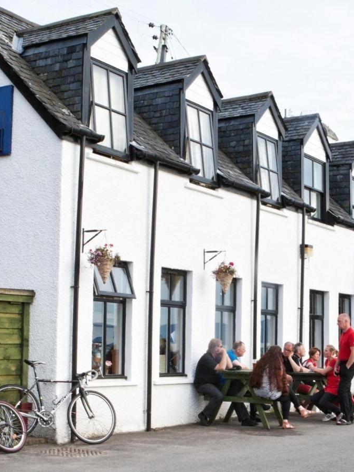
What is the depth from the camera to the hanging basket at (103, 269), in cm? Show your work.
Opposite edges: (112, 258), (103, 282)
Real size across the view ~ 37.2 cm
Size in the image = sqrt((112 - 103)**2 + (282 - 258)**2) = 26 px
Focal length ~ 870 px
Depth = focal length * real size / size in the image = 870 * 37.2 / 26 = 1244.8 cm
